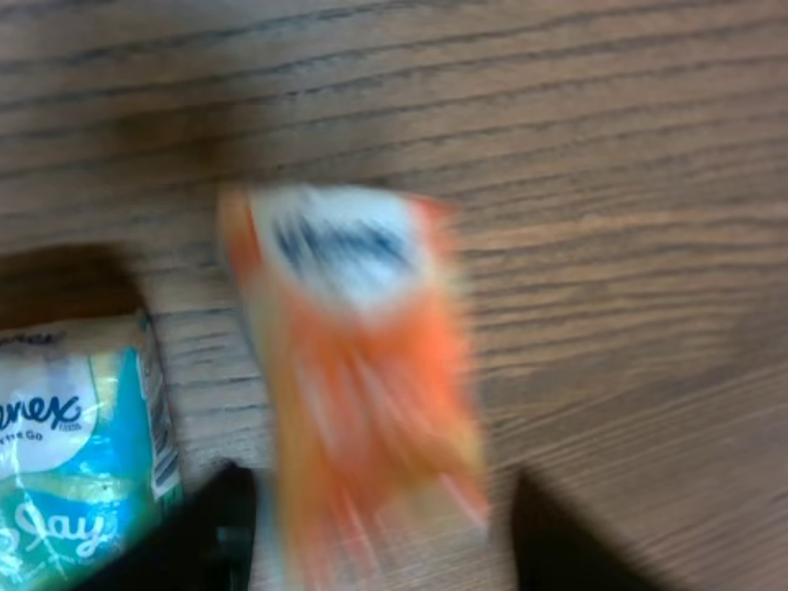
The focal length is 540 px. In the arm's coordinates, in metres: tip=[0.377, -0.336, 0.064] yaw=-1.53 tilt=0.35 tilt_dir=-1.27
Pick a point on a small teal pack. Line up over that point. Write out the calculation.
Small teal pack: pixel (18, 421)
Where the gripper would land: (303, 331)
Error right in the image ≈ -0.066 m
Error up in the image ≈ 0.001 m
Image right, in the arm's axes = (cos(yaw), sin(yaw)) = (cos(-1.53), sin(-1.53)) = (0.041, -0.999)
Image up, in the arm's axes = (-sin(yaw), cos(yaw)) = (0.999, 0.041)
Move = error right * image right + error up * image up = -0.066 * (0.041, -0.999) + 0.001 * (0.999, 0.041) = (-0.002, 0.066) m
Goal = tip + move = (0.377, -0.336) + (-0.002, 0.066) = (0.375, -0.270) m
Length of the move = sqrt((-0.002)^2 + 0.066^2) = 0.066 m
Lined up before the move (within 0.02 m)? 0.066 >= 0.02, so no
